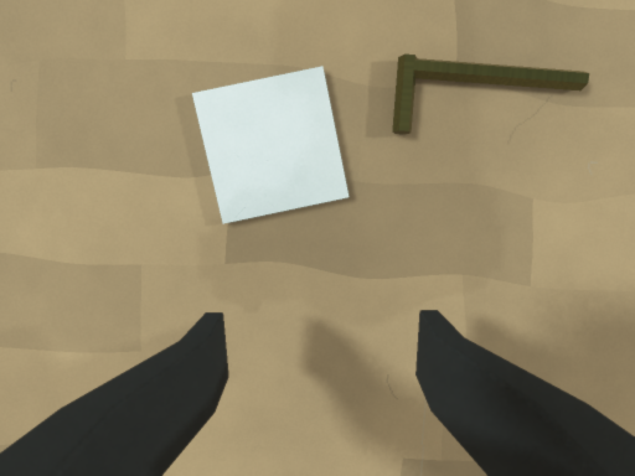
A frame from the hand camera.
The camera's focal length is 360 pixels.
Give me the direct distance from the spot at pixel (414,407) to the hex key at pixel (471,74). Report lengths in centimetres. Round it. Close to 13 cm.
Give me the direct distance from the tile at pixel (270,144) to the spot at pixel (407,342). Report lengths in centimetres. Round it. Close to 10 cm.
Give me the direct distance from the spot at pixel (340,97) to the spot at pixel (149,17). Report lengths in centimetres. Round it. Close to 8 cm.
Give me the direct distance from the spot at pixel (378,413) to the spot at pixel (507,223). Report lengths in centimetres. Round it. Close to 9 cm.
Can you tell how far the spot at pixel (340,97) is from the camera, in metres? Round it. Maybe 0.14 m.
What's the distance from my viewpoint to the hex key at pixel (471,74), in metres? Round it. Around 0.13 m.
